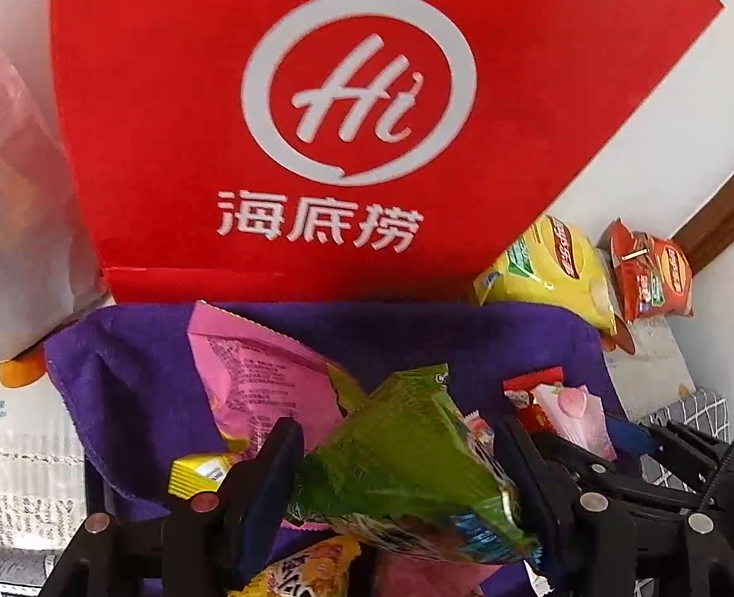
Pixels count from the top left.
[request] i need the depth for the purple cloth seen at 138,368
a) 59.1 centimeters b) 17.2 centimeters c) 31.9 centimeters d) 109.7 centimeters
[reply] b
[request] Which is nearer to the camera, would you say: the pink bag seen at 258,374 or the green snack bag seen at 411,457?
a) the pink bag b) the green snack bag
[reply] b
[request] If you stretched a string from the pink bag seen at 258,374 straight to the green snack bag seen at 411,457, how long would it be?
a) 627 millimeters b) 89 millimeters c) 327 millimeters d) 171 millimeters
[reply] b
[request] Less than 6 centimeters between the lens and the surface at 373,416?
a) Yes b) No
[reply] b
